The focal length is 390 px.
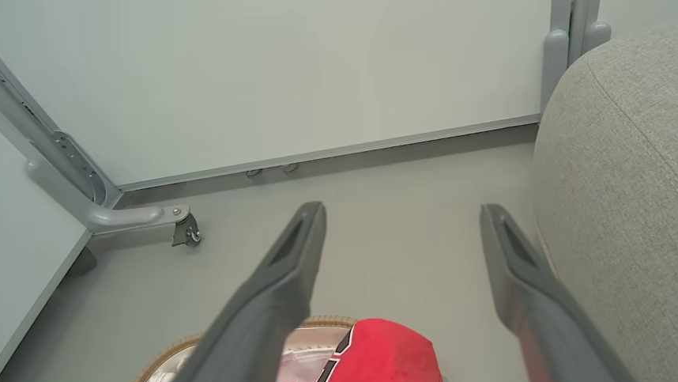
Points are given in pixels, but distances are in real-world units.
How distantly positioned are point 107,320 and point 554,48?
915mm

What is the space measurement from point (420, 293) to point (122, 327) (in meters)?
0.529

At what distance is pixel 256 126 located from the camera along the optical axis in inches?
30.57

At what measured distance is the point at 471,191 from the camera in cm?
70.1

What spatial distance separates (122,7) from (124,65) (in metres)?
0.106

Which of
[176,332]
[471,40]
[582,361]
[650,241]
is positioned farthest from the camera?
[176,332]

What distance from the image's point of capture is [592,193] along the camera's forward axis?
0.295m

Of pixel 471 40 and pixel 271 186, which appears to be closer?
pixel 471 40

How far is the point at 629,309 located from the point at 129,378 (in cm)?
69.3

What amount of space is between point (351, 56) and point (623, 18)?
0.448 m

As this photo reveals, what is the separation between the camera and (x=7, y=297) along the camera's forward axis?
667mm

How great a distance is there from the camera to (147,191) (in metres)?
1.008

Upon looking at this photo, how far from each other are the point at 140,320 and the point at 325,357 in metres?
0.427

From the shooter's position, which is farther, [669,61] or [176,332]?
[176,332]

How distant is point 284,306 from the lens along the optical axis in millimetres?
83

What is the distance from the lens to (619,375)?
58mm

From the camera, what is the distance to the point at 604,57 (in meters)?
0.338

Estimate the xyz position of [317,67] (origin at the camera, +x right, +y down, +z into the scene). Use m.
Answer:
(-0.037, -0.215, 0.677)

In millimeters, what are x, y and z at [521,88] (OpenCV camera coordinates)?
(328, -184, 659)

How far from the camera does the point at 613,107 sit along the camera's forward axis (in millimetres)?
296

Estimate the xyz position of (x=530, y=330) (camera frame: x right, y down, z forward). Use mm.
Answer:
(37, 27, 72)

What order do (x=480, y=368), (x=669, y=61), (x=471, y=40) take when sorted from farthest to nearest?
(x=471, y=40) > (x=480, y=368) > (x=669, y=61)

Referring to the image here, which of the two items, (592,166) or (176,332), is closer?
(592,166)
